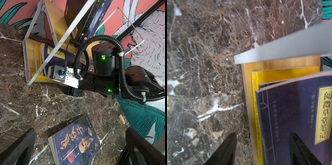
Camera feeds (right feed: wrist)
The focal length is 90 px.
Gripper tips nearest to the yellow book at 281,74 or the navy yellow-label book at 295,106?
The navy yellow-label book
